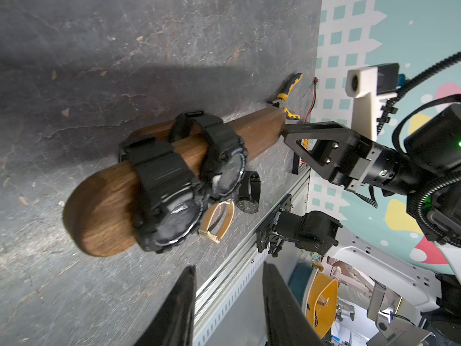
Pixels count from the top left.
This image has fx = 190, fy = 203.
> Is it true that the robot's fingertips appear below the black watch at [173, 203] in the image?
yes
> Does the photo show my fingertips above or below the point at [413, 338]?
above
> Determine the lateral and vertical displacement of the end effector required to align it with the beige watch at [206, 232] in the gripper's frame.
3.2 centimeters to the left / 11.2 centimeters down
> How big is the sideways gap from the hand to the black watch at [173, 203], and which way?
3.2 centimeters to the left
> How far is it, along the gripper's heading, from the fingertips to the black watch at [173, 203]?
roughly 2.8 centimeters
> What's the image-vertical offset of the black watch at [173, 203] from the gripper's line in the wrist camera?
2.1 centimeters up
